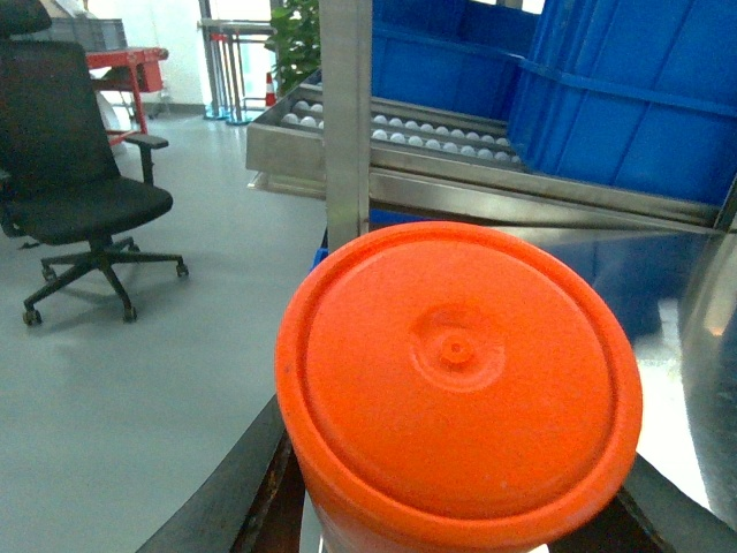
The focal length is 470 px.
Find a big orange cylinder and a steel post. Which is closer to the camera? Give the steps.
Big orange cylinder: at (455, 386), depth ≈ 6.3 cm
Steel post: at (344, 121), depth ≈ 64.2 cm
Comparison: 6.3 < 64.2
Closer: big orange cylinder
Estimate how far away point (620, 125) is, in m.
0.733
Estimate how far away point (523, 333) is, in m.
0.065
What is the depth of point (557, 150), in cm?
76.4
